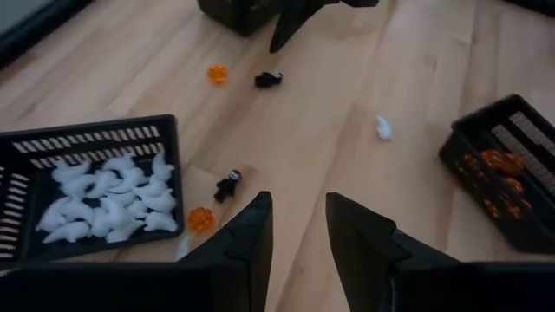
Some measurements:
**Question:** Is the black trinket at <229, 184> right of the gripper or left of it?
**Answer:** left

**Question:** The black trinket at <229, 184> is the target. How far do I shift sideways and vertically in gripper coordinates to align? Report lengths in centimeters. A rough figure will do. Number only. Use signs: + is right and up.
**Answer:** (-6, -6)

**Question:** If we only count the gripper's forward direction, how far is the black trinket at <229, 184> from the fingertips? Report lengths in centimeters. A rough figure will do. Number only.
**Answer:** 16

